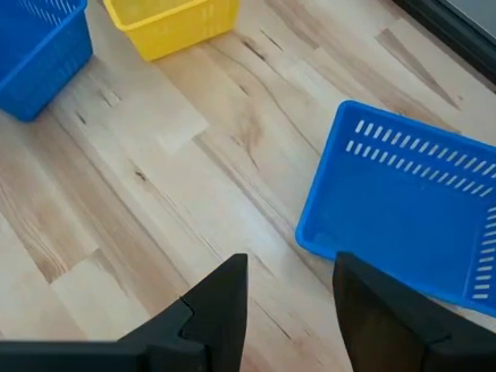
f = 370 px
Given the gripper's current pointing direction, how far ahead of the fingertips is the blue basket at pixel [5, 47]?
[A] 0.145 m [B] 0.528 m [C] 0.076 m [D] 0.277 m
[D]
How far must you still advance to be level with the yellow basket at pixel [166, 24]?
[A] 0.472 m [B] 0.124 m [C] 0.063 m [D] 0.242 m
[D]
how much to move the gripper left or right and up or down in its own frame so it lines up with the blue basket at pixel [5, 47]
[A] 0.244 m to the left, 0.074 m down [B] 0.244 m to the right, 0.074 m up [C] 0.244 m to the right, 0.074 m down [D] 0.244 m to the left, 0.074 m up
[D]
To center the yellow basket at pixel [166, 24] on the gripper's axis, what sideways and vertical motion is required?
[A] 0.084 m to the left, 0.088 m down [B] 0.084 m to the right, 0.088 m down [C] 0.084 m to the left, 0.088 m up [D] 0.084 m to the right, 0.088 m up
[C]
